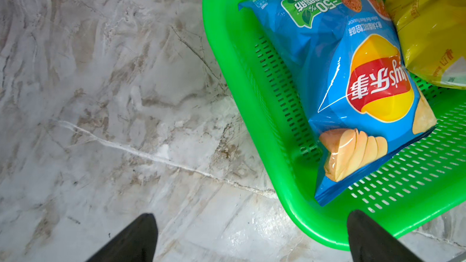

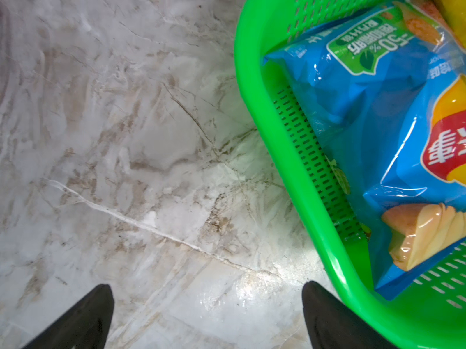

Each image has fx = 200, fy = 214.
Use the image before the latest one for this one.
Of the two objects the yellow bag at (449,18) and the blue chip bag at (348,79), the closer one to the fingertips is the blue chip bag.
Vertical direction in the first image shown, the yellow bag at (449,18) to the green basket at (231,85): down.
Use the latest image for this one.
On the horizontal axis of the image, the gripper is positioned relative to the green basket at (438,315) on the left.
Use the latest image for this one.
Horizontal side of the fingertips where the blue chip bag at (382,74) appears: right
